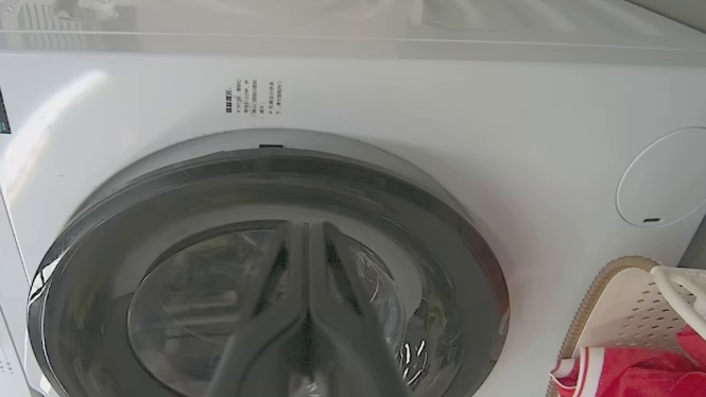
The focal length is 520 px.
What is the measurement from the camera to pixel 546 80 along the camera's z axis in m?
0.402

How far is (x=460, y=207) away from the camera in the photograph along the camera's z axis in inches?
16.81

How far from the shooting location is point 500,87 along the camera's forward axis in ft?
1.324

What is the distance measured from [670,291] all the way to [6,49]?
492 mm

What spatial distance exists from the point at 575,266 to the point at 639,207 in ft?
0.250

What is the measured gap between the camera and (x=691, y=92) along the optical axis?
0.420 metres

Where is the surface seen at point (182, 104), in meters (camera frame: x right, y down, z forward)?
(-0.128, -0.070, 0.374)

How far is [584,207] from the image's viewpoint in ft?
1.550

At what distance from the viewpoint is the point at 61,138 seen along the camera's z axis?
373 mm

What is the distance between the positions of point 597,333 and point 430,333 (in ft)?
0.524

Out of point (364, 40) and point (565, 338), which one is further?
point (565, 338)

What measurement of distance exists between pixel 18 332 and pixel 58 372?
0.287 ft

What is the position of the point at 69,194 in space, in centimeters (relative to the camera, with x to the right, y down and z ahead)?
(-23.3, -0.2, 40.6)

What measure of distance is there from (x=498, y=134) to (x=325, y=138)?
137 millimetres

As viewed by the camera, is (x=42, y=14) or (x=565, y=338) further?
(x=565, y=338)

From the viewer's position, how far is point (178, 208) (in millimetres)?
380

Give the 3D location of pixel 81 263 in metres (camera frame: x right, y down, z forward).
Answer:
(-0.218, 0.054, 0.401)

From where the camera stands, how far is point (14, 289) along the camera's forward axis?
464mm

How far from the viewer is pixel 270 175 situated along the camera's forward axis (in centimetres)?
37.8

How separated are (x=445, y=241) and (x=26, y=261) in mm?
366
